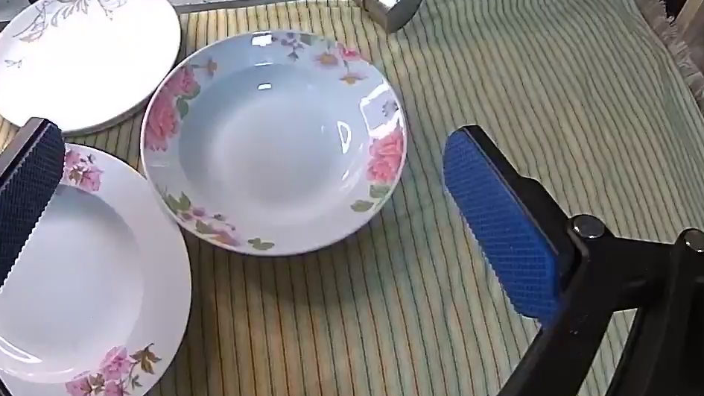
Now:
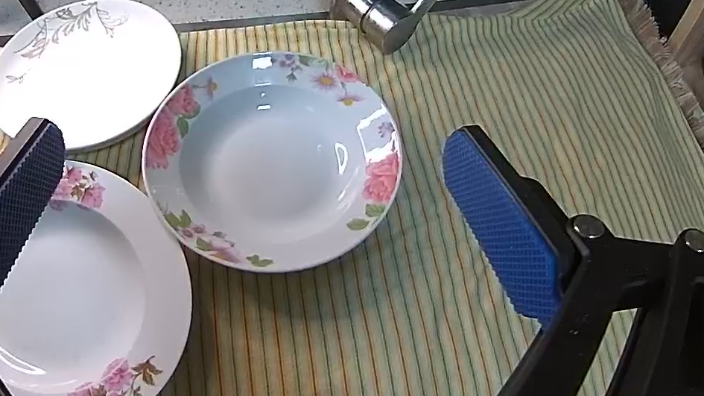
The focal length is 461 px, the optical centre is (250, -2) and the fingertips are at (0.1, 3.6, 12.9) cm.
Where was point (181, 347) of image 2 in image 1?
[180, 335]
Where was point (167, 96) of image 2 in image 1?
[166, 77]
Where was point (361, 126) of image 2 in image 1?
[364, 104]
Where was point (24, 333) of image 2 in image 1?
[22, 320]
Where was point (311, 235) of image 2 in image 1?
[314, 217]
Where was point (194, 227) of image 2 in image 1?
[193, 210]
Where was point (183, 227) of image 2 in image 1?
[183, 210]
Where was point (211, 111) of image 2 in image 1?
[212, 91]
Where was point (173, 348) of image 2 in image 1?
[172, 336]
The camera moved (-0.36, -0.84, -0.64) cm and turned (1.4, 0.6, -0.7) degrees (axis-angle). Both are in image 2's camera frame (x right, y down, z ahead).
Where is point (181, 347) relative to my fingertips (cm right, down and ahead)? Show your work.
In image 1: (180, 335)
Lens distortion: too large to triangulate
Estimated depth ~ 20.6 cm
Right of the camera ~ -4.0 cm
Down from the camera ~ 20.1 cm
Offset = (right, down, depth) - fingertips = (-4.0, 20.1, 20.6) - (0.1, 3.6, 12.9) = (-4.1, 16.5, 7.7) cm
If I closed now, would that point be between the fingertips? no
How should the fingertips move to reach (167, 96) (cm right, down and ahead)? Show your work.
In image 1: (166, 77)
Lens distortion: small
With the camera's turn undone = (166, 77) rotated by (-1.4, -0.6, 0.7) degrees = (160, 88)
Parallax in y = 88 - 96 = -8 px, too small to triangulate
Estimated depth ~ 34.1 cm
Right of the camera ~ -6.3 cm
Down from the camera ~ 7.5 cm
Offset = (right, down, depth) - fingertips = (-6.3, 7.5, 34.1) - (0.1, 3.6, 12.9) = (-6.4, 3.9, 21.2) cm
If I closed now, would that point be between the fingertips? no
